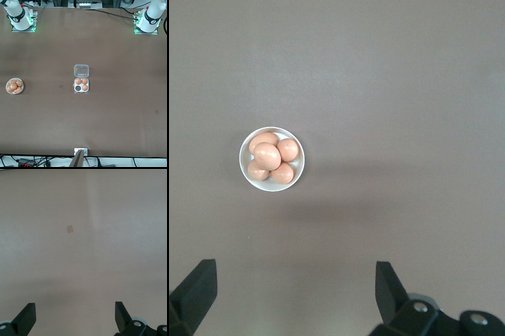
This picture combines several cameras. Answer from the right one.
In the image from the wrist camera, what shift lines the gripper up on the top egg at x=267, y=155? I need it in cm.
=> 7.2cm to the left, 4.7cm up.
What's the remaining forward stroke to the top egg at x=267, y=155? I need it in cm.
=> 31.4cm.
